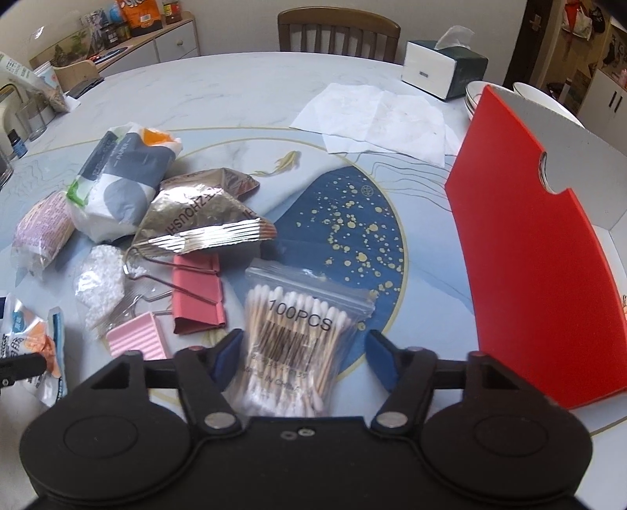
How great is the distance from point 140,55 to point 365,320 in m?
0.98

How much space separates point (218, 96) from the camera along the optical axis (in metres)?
0.34

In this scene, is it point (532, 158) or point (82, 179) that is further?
point (82, 179)

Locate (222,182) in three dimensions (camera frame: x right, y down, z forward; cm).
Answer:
(-5.3, -5.4, 17.3)

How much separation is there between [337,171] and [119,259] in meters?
0.19

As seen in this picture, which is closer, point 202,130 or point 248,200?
point 248,200

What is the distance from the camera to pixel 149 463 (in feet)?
0.13

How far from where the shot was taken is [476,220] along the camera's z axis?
0.605 ft

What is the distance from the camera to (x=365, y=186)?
0.24 metres

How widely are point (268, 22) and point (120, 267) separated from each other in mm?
1156

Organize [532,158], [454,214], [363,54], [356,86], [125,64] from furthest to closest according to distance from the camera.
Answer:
[363,54], [125,64], [356,86], [454,214], [532,158]

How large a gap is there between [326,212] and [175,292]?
0.12 m

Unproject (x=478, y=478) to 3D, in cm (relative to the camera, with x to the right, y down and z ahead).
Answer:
(3.1, 3.8, 3.6)

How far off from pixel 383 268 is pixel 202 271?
11.9 cm

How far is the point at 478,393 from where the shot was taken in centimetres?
6.0

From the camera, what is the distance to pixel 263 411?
0.12 m

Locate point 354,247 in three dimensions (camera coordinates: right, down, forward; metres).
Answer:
(0.034, -0.014, 0.204)

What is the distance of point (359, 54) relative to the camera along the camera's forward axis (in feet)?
2.87

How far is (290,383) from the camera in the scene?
13.3 centimetres

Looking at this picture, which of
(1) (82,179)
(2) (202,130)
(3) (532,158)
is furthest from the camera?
(2) (202,130)

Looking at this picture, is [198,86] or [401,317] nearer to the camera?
[401,317]

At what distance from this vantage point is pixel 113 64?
517 mm

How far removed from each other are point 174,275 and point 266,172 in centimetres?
13.1
